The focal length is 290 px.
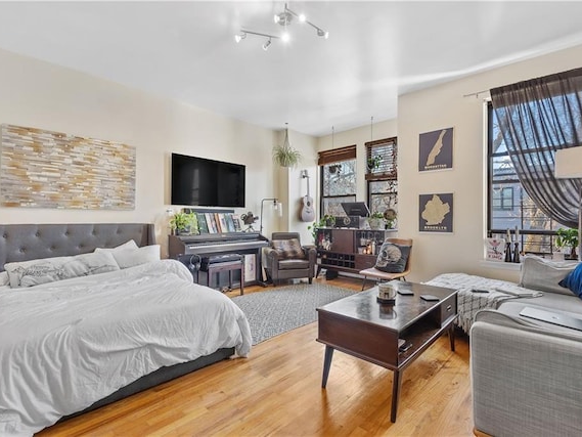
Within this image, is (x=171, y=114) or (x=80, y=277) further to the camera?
(x=171, y=114)

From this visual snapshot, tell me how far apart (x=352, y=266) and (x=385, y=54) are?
11.0 feet

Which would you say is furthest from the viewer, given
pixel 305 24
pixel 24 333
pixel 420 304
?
pixel 305 24

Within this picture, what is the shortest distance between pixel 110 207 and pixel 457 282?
425cm

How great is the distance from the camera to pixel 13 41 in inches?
115

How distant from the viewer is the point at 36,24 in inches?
104

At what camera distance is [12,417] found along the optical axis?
1.52 meters

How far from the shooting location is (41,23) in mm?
2636

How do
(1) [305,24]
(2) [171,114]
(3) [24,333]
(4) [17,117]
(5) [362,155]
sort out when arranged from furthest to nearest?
(5) [362,155] → (2) [171,114] → (4) [17,117] → (1) [305,24] → (3) [24,333]

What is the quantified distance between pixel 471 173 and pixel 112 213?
464 centimetres

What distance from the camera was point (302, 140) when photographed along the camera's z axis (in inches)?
240

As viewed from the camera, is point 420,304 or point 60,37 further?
point 60,37

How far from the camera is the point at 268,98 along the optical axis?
4301 millimetres

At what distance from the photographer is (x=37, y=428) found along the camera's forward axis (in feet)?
5.19

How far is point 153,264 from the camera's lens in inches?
124

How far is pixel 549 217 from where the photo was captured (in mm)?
3093

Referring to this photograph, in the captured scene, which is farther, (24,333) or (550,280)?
(550,280)

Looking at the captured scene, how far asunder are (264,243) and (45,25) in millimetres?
3648

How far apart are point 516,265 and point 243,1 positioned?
383cm

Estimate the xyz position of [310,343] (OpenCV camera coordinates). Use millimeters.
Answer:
(189, 1201, 2760)

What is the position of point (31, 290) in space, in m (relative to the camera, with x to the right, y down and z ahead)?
(-2.15, 0.59, 2.43)

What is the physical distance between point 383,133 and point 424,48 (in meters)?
2.42

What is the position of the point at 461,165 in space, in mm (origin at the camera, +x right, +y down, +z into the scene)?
(2207, -686, 3663)
